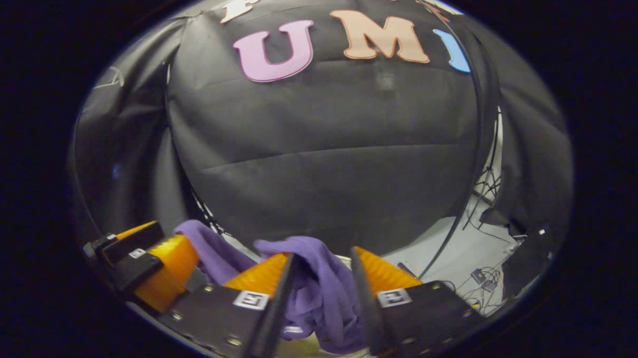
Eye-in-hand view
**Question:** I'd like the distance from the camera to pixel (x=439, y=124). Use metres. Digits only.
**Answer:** 0.496

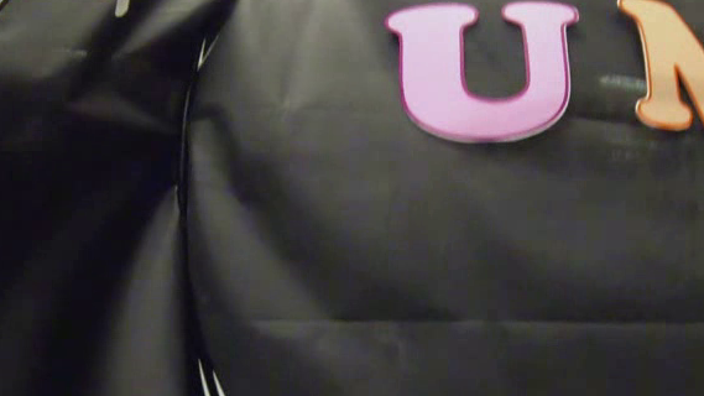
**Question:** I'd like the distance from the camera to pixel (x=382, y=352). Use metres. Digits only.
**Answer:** 0.505

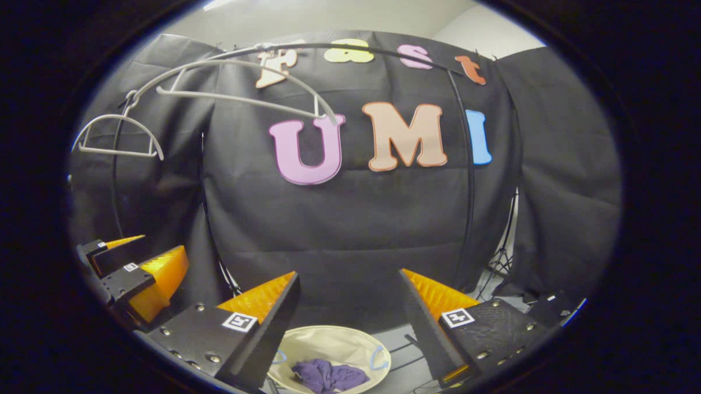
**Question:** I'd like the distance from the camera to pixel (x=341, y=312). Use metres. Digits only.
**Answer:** 0.745

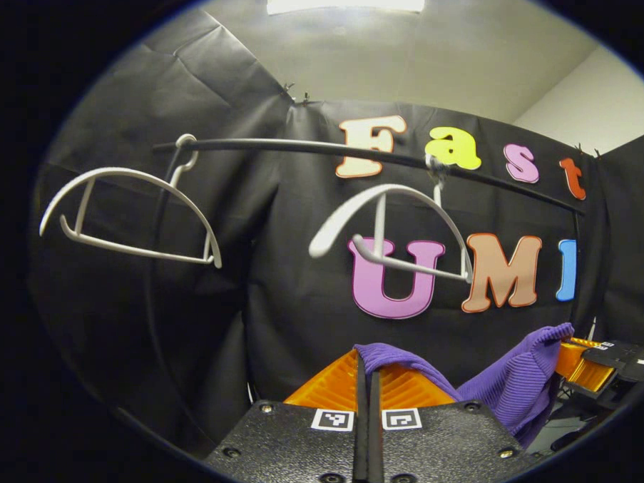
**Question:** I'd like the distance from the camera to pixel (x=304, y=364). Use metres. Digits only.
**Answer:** 0.636

